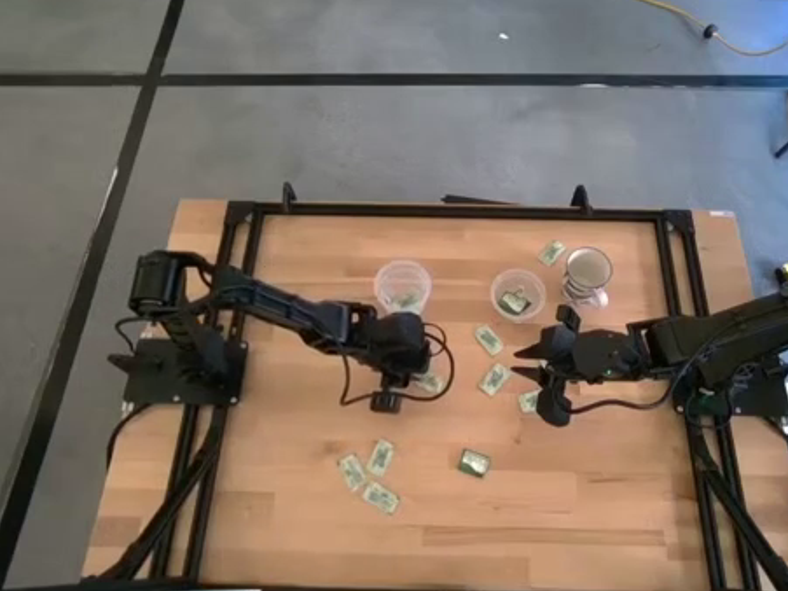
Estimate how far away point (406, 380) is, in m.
0.978
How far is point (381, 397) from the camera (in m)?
0.948
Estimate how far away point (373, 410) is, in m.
0.952
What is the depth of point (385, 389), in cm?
95.2
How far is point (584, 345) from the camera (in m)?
0.743
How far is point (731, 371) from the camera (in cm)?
88.4
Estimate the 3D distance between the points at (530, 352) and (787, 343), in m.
0.372
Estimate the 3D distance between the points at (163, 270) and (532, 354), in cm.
55.0
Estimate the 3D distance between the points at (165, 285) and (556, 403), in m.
0.549
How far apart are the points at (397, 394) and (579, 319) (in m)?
0.326
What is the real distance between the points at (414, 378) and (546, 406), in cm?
29.3
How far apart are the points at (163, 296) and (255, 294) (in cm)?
10.9
